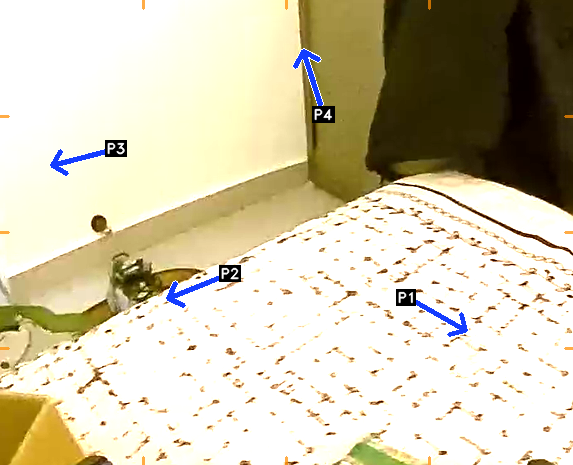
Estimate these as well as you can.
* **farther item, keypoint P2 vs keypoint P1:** Keypoint P2
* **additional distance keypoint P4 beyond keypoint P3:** 30cm
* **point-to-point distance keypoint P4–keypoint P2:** 128cm
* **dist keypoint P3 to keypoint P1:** 117cm
